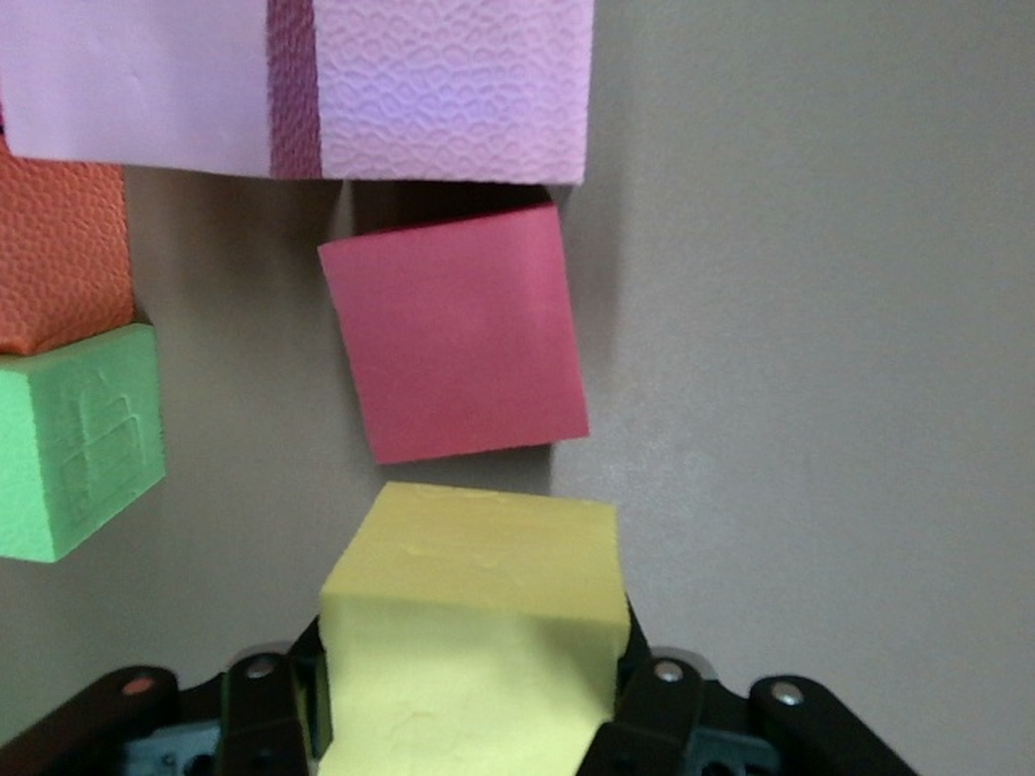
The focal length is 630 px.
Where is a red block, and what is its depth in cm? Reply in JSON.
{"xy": [456, 330], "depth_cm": 16.2}
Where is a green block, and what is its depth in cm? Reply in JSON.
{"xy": [73, 437], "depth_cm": 18.8}
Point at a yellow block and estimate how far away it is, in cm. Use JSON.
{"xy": [477, 623], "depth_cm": 12.0}
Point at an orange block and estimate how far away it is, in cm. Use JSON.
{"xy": [62, 251], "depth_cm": 18.4}
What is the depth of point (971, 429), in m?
0.225
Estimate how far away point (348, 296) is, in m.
0.160
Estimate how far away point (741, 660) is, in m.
0.261
